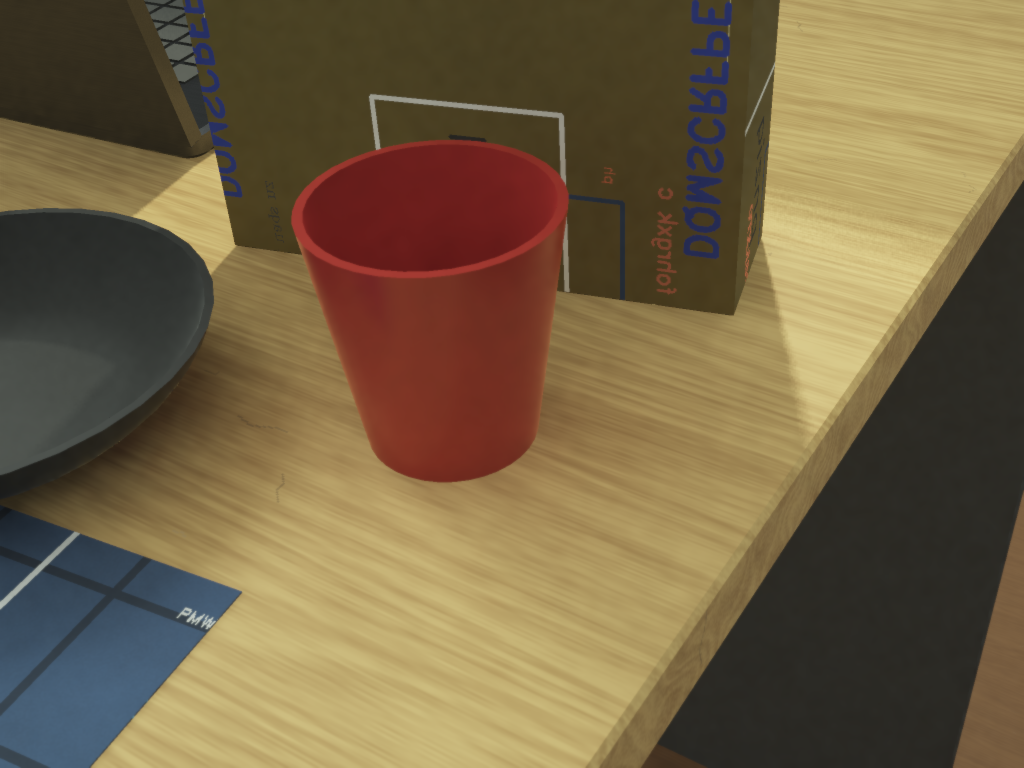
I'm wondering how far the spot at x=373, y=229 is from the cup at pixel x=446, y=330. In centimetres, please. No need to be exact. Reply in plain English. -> Straight-line distance, the cup at pixel x=446, y=330 to the spot at x=373, y=229: 6 cm.
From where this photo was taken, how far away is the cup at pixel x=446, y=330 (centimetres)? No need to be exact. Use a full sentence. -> The depth at the cup at pixel x=446, y=330 is 34 cm.
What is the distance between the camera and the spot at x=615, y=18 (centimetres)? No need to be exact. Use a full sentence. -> The spot at x=615, y=18 lies at roughly 39 cm from the camera.
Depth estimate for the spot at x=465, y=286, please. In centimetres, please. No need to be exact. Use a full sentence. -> The camera is separated from the spot at x=465, y=286 by 33 cm.
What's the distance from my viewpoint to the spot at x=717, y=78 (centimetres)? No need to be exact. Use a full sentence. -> In camera coordinates, the spot at x=717, y=78 has a depth of 39 cm.
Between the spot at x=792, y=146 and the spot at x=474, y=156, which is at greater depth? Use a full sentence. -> Of the pair the spot at x=792, y=146 and the spot at x=474, y=156, the one farther out is the spot at x=792, y=146.
